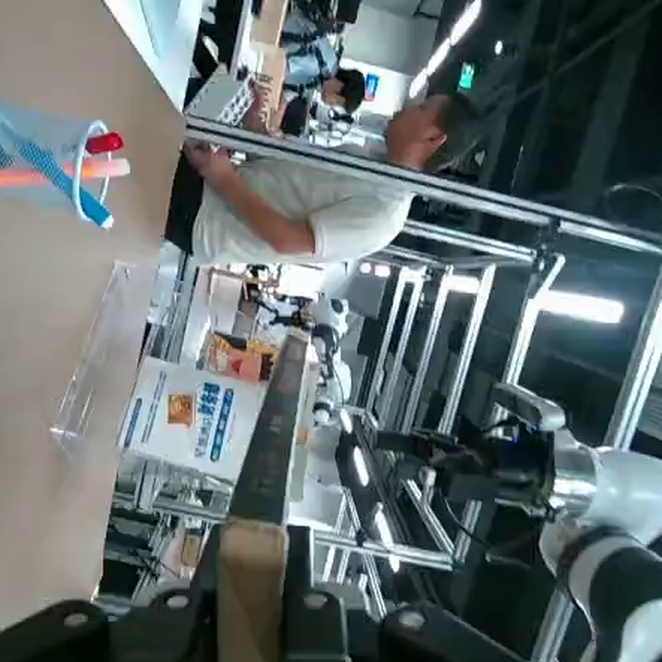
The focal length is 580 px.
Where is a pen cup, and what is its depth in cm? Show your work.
Position in the image: (8, 135)
Endpoints: (32, 202), (49, 116)
Size in pixels = sqrt((49 - 32)^2 + (202 - 116)^2) = 88 px
Real size: about 8.0 cm
Distance = focal length * real size / size in pixels = 580 * 8.0 / 88 = 52.7 cm
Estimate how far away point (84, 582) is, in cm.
130.1
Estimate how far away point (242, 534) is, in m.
0.115
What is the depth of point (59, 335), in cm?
80.7
